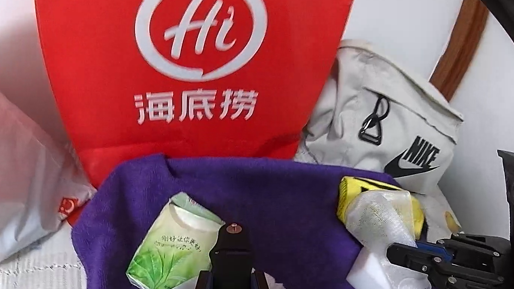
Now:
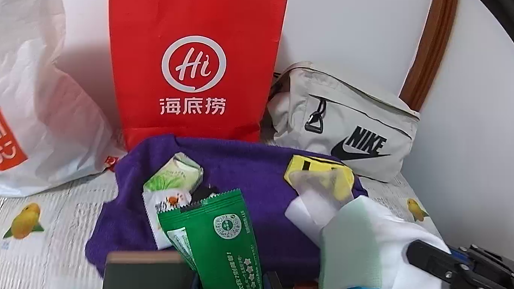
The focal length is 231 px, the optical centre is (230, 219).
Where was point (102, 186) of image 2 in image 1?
[61, 259]
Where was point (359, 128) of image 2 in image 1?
[418, 138]
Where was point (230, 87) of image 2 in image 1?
[269, 71]
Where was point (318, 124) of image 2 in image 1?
[375, 131]
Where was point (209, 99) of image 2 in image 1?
[229, 93]
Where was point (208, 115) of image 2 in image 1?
[225, 121]
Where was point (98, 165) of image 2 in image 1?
[48, 222]
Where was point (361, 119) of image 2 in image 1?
[421, 127]
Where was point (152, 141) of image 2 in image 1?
[128, 171]
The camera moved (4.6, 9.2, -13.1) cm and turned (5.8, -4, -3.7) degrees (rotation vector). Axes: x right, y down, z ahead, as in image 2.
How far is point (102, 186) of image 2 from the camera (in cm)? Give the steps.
Same point in image 1: (61, 259)
Lens distortion: too large to triangulate
Depth by eye ≈ 30.4 cm
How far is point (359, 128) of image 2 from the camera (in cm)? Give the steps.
Same point in image 1: (418, 138)
Lens distortion: too large to triangulate
Depth by eye ≈ 34.3 cm
